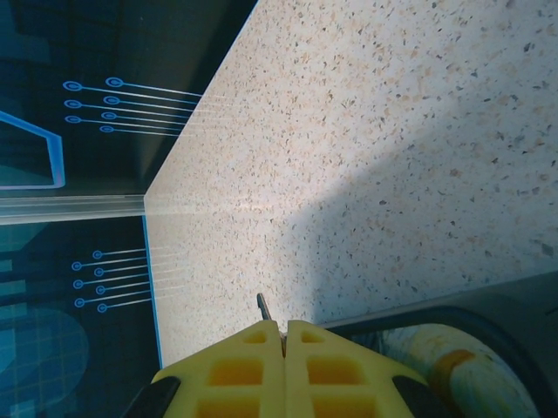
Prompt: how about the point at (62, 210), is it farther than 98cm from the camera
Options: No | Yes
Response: No

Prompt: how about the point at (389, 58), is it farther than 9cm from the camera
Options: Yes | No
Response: Yes

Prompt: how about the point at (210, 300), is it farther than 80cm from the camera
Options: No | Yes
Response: No

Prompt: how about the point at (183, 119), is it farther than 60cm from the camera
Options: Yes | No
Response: No

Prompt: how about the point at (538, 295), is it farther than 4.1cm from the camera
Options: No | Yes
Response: Yes

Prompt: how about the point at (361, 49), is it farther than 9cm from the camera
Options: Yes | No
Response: Yes

